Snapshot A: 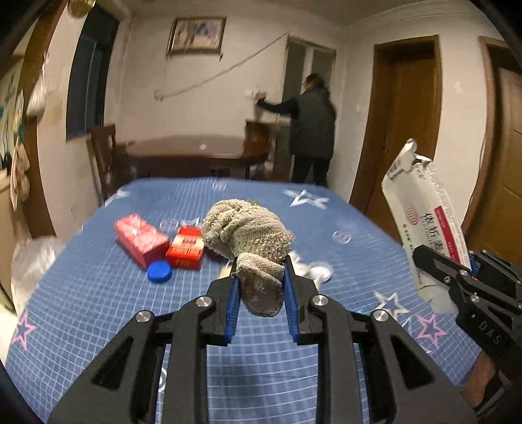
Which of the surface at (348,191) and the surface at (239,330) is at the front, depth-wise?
The nearer one is the surface at (239,330).
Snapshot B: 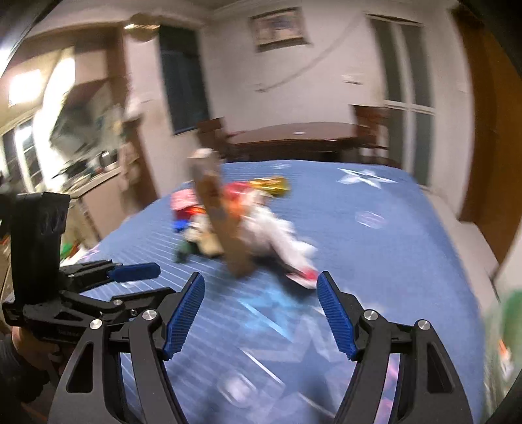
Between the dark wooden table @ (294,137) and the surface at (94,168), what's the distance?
~183.2 centimetres
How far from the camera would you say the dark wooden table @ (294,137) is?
Roughly 113.2 centimetres from the viewpoint.
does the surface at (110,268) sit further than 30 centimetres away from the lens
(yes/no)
no
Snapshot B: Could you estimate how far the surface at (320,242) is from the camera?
Roughly 29.2 centimetres.
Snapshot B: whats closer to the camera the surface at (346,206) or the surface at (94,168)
The surface at (346,206), by the look of it.
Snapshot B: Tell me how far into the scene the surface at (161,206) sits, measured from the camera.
52.0 centimetres, roughly.
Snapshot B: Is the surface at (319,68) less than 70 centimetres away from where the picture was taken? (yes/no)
no
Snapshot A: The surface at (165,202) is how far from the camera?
It's roughly 49.9 centimetres from the lens.
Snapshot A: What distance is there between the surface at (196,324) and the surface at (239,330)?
About 17.8 centimetres, straight-line.
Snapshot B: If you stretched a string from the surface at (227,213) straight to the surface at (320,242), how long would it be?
Roughly 15.3 centimetres in a straight line.
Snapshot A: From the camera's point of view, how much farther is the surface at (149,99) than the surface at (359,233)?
The surface at (149,99) sits 120.0 centimetres further back.
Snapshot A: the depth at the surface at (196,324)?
About 6.3 centimetres.
